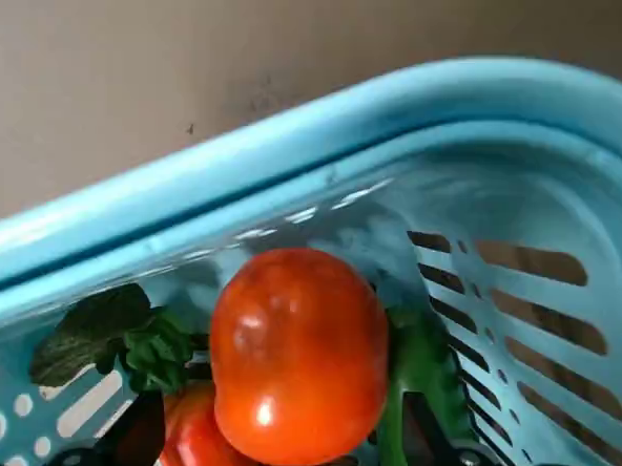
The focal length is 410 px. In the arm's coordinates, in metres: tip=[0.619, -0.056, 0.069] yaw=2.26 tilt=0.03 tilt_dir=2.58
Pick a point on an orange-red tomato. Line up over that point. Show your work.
Orange-red tomato: at (297, 351)
Spot straight below the gripper: (285, 395)
Error right in the image ≈ 0.006 m
Error up in the image ≈ 0.024 m
Image right, in the arm's axes = (cos(yaw), sin(yaw)) = (cos(2.26), sin(2.26)) = (-0.636, 0.772)
Image up, in the arm's axes = (-sin(yaw), cos(yaw)) = (-0.772, -0.636)
Move = error right × image right + error up × image up = 0.006 × (-0.636, 0.772) + 0.024 × (-0.772, -0.636) = (-0.022, -0.011) m
Goal = tip + move = (0.619, -0.056) + (-0.022, -0.011) = (0.597, -0.067) m
Distance to move = √((-0.022)² + (-0.011)²) = 0.025 m
Lined up to begin with (within 0.02 m)? 0.025 ≥ 0.02, so no
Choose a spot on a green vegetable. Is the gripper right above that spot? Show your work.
Green vegetable: at (417, 367)
Spot straight below the gripper: (285, 395)
Error right in the image ≈ 0.060 m
Error up in the image ≈ -0.001 m
Image right, in the arm's axes = (cos(yaw), sin(yaw)) = (cos(2.26), sin(2.26)) = (-0.636, 0.772)
Image up, in the arm's axes = (-sin(yaw), cos(yaw)) = (-0.772, -0.636)
Move = error right × image right + error up × image up = 0.060 × (-0.636, 0.772) + (-0.001) × (-0.772, -0.636) = (-0.037, 0.047) m
Goal = tip + move = (0.619, -0.056) + (-0.037, 0.047) = (0.582, -0.009) m
Distance to move = √((-0.037)² + 0.047²) = 0.060 m
Lined up (within 0.02 m)? 0.060 ≥ 0.02, so no
